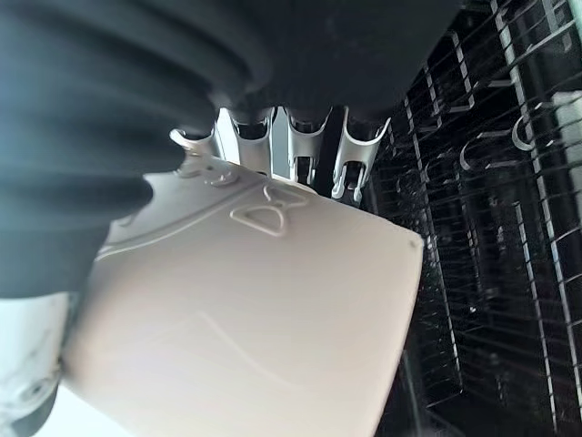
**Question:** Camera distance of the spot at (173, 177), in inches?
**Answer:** 4.0 in

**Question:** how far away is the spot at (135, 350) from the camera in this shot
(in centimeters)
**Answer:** 7.6 cm

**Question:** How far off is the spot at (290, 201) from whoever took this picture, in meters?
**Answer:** 0.102 m

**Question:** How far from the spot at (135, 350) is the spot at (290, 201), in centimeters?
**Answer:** 6.5 cm

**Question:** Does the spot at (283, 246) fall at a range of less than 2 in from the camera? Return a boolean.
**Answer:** false

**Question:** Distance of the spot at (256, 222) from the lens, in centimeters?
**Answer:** 9.5 cm

